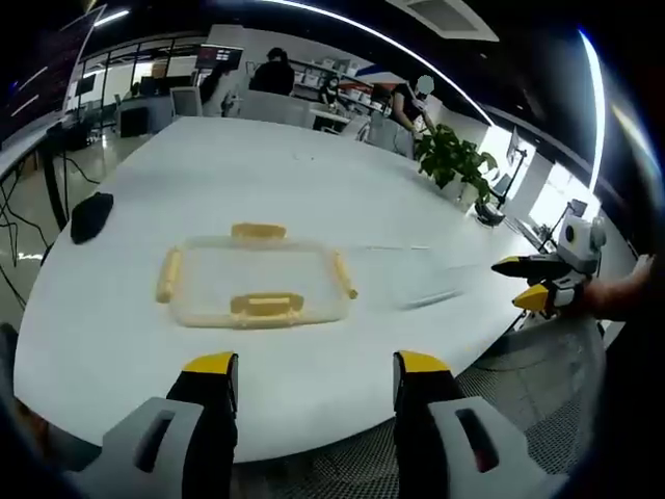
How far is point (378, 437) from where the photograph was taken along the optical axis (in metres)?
0.13

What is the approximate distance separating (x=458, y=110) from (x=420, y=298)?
702.8 cm

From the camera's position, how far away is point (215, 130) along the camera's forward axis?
622 millimetres

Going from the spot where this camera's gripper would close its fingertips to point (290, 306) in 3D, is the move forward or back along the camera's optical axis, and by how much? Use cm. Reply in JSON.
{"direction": "forward", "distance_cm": 5.2}

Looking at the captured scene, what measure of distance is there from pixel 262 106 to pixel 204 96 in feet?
3.40

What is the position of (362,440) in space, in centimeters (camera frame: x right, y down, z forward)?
(2.8, 14.6, 12.3)

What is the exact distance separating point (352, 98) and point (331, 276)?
20.143ft

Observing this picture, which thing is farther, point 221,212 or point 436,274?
point 436,274

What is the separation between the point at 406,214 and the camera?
1.577 ft

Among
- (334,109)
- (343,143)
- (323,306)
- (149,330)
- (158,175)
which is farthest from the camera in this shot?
(334,109)

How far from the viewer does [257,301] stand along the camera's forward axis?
0.530ft

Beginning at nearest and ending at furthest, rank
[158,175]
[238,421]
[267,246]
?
[238,421] → [267,246] → [158,175]

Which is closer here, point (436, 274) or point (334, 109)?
point (436, 274)

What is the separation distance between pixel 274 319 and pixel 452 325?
22.7cm

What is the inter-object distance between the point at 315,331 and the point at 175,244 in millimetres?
182

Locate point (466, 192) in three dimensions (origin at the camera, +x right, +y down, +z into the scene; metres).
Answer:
(0.566, -0.241, 0.740)

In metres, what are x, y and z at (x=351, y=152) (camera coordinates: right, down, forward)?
(0.105, -0.407, 0.832)

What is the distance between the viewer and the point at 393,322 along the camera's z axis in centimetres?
22.5

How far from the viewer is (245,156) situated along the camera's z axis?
47.1cm

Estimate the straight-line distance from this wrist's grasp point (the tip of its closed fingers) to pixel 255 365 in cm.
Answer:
6.9

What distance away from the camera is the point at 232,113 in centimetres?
193.5

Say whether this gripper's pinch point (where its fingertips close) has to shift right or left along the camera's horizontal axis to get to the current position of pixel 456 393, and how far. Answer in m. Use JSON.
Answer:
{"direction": "right", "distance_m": 0.053}

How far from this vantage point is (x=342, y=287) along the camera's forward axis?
244 mm

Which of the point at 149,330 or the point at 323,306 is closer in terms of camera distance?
the point at 149,330

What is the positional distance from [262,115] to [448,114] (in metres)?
6.36

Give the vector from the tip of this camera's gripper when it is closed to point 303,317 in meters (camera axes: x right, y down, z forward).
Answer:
(-0.018, 0.010, 0.074)

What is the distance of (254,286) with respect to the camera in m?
0.21
